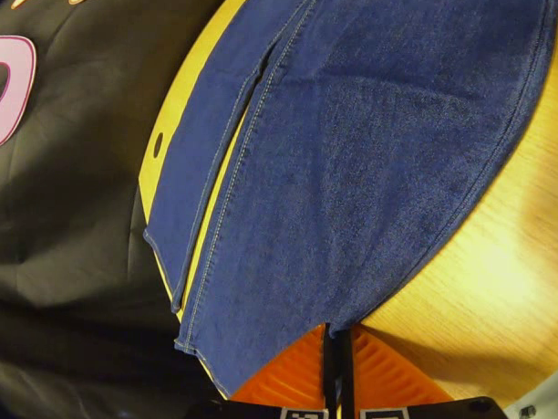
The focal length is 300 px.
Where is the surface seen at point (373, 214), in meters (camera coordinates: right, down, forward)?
(0.045, 0.002, 0.135)

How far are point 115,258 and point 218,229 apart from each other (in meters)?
0.648

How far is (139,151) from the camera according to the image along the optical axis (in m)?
0.674

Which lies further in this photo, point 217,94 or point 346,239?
point 217,94

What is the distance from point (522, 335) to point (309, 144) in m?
0.163

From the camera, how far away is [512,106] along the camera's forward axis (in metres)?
0.081

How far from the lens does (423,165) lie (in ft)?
0.379

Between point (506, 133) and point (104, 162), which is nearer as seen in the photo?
point (506, 133)

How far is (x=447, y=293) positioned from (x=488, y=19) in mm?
152

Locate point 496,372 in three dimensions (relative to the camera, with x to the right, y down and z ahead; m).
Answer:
(0.083, 0.078, 0.076)

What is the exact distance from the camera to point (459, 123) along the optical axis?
0.102m

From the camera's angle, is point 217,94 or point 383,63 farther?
point 217,94

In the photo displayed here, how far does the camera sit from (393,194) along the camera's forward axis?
4.97 inches

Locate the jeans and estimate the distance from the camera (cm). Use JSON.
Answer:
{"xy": [365, 115], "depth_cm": 14.6}

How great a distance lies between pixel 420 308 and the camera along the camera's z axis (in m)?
0.110

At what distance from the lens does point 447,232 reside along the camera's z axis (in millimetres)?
103

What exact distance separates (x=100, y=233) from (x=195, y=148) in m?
0.537

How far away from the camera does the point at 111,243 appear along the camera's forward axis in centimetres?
71.2
